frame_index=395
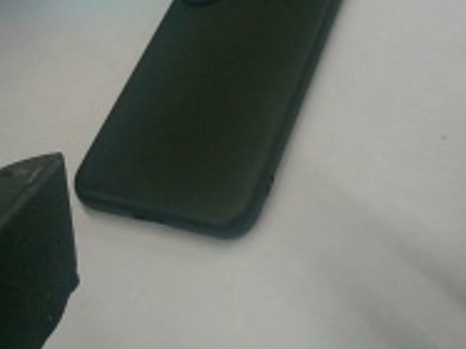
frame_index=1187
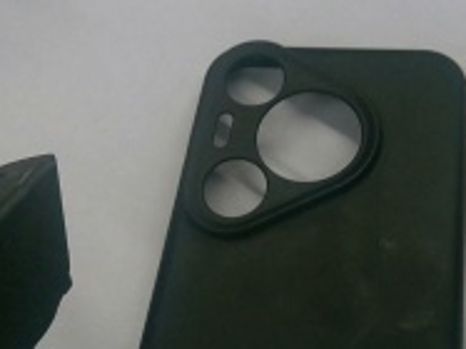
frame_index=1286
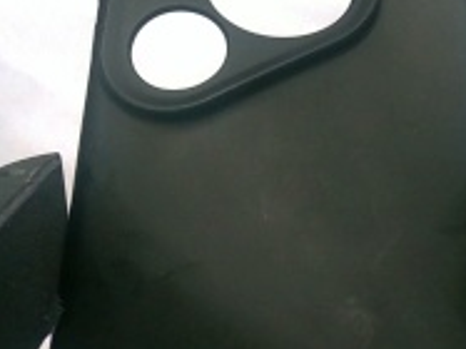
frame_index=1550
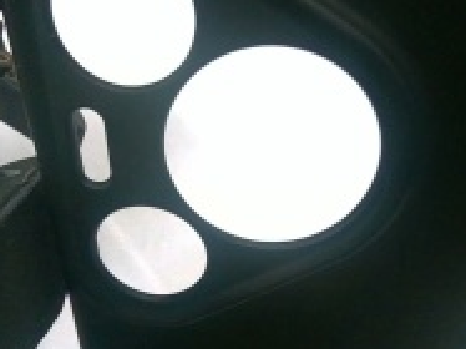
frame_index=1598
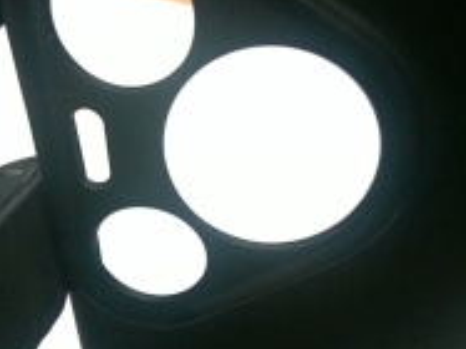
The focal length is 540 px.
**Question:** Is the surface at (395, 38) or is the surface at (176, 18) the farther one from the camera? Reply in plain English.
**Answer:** The farther one is the surface at (176, 18).

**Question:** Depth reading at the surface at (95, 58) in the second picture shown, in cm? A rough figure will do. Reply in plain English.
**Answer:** Estimated at 19 centimetres.

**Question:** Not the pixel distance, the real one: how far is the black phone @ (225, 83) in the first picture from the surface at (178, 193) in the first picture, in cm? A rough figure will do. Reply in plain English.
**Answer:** Somewhere around 5 centimetres.

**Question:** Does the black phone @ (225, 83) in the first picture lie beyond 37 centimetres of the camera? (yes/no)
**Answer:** no

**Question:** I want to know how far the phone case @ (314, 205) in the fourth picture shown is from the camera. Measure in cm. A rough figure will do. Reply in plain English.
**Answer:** Estimated at 25 centimetres.

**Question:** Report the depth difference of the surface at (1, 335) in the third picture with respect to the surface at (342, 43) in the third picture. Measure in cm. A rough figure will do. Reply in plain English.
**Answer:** Depth difference is -3 centimetres.

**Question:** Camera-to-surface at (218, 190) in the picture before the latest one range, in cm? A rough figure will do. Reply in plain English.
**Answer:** Estimated at 28 centimetres.

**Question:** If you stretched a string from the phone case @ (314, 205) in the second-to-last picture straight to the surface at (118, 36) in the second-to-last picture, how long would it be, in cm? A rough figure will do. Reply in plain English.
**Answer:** About 22 centimetres apart.

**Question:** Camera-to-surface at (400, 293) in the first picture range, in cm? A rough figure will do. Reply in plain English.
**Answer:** Close to 16 centimetres.

